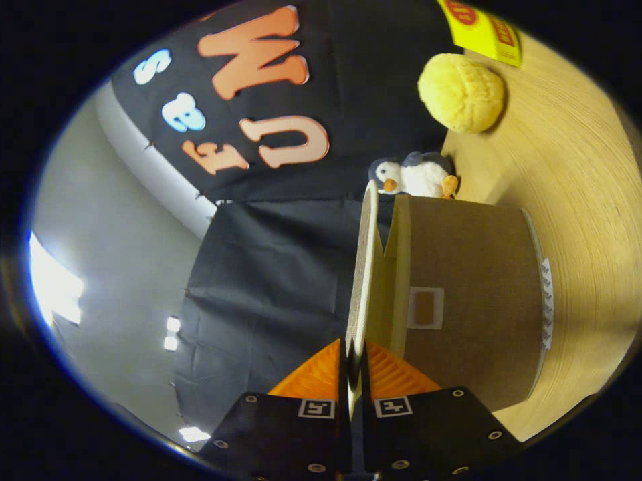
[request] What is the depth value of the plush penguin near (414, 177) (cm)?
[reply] 44.0
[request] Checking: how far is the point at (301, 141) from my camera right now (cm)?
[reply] 73.8
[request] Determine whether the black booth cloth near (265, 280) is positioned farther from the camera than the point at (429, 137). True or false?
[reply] True
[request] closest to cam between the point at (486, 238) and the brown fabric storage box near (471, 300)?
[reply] brown fabric storage box near (471, 300)
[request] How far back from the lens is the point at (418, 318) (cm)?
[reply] 14.4
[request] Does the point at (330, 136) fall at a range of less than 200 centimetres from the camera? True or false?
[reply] True
